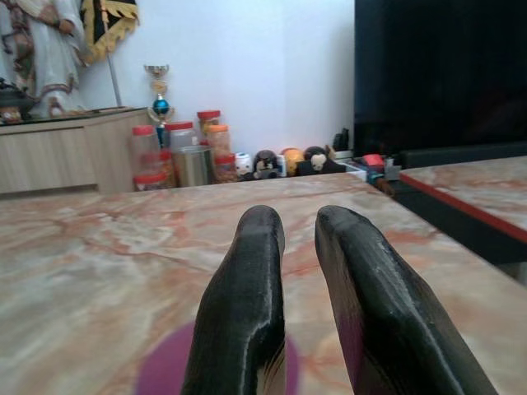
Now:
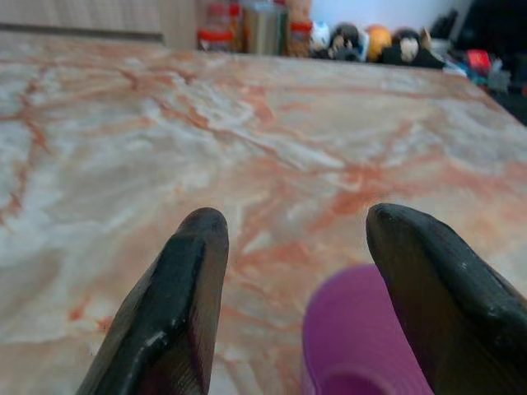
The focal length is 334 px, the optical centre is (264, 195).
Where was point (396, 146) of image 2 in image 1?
[293, 237]
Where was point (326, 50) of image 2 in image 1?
[251, 173]
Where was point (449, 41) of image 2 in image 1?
[349, 151]
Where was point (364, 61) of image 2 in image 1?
[284, 176]
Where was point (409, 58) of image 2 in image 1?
[320, 168]
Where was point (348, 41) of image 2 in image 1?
[269, 163]
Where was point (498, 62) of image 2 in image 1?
[390, 160]
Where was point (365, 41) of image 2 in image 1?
[282, 161]
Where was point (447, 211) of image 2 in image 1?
hidden
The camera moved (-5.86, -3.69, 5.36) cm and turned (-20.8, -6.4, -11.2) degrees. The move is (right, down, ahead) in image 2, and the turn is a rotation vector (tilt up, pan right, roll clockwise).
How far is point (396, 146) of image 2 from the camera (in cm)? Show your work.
In image 1: (293, 237)
Lens distortion: small
Without the rotation = (293, 237) rotated by (20.8, 6.4, 11.2) degrees = (335, 123)
Disparity in x = 335 - 396 = -61 px
Pixels from centre = 335 - 264 = 71 px
Depth = (focal length * move right - pixels from centre * move ahead) / disparity = (334 * (-5.86) - 71 * 5.36) / (-61) = (-1957.24 - 380.56) / (-61) = -2337.8 / (-61) = 38.3 cm
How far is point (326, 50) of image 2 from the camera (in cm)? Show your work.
In image 1: (251, 173)
Lens distortion: small
Without the rotation = (251, 173) rotated by (20.8, 6.4, 11.2) degrees = (307, 44)
Disparity in x = 307 - 326 = -19 px
Pixels from centre = 307 - 264 = 43 px
Depth = (focal length * move right - pixels from centre * move ahead) / disparity = (334 * (-5.86) - 43 * 5.36) / (-19) = (-1957.24 - 230.48) / (-19) = -2187.72 / (-19) = 115.1 cm
